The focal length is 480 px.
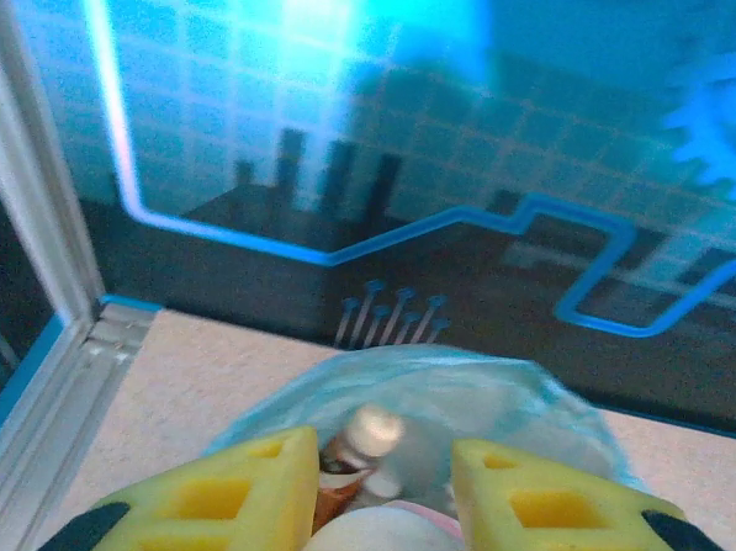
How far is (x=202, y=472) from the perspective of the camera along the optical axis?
71 millimetres

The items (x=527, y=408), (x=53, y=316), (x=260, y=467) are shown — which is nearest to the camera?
(x=260, y=467)

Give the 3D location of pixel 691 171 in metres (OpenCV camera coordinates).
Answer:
(0.269, -0.086, 0.391)

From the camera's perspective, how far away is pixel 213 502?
0.07 m

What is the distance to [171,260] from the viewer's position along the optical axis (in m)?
0.54

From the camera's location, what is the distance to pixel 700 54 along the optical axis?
324 millimetres

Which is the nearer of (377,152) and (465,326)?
(377,152)

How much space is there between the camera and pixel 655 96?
349 millimetres

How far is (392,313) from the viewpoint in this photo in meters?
0.57

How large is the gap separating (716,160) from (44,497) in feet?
2.20

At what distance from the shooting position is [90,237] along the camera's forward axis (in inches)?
20.79

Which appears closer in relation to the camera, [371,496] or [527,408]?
[527,408]

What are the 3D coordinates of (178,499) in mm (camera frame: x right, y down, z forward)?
(-26, 31, 66)

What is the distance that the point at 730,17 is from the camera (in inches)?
12.05

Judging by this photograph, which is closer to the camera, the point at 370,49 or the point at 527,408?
the point at 527,408

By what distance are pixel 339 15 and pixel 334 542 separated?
33.9 centimetres

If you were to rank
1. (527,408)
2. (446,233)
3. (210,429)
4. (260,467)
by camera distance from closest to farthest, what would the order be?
(260,467), (527,408), (446,233), (210,429)

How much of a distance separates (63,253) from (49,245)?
1.7cm

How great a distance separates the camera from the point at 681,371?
0.60 m

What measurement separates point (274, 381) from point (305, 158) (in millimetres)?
279

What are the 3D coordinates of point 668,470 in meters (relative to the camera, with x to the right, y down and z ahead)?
(0.397, 0.257, 0.618)

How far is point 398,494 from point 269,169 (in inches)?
11.65

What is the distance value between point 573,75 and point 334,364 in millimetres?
269
